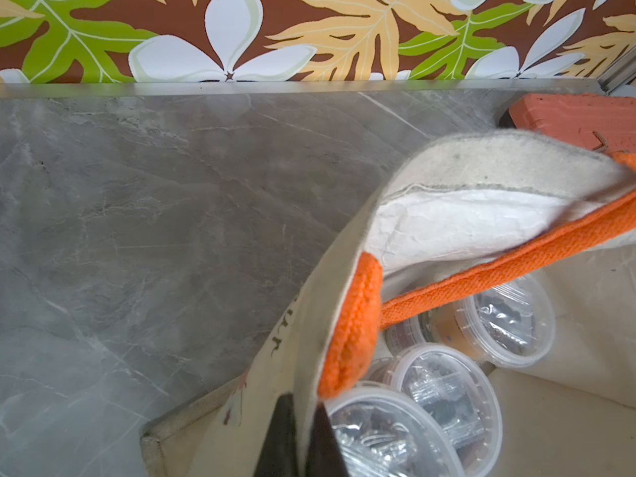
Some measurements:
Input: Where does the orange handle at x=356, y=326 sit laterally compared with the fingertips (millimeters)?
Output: 14 mm to the right.
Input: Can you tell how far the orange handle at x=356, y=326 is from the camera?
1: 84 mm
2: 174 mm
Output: 1
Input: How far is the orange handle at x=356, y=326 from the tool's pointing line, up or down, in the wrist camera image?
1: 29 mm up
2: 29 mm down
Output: 1
